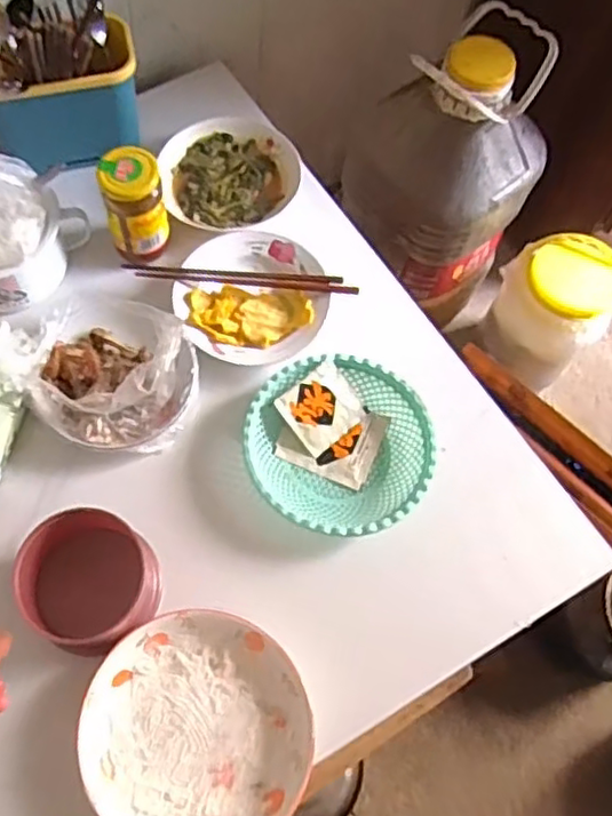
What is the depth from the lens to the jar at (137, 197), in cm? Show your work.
Opposite edges: (121, 145), (145, 261)
Real size across the view ≈ 12.8 cm
Apparent size = sqrt((145 - 121)^2 + (261 - 145)^2) = 118 px
Focal length ≈ 720 px
Distance from the camera = focal length * real size / apparent size = 720 * 12.8 / 118 = 78.1 cm
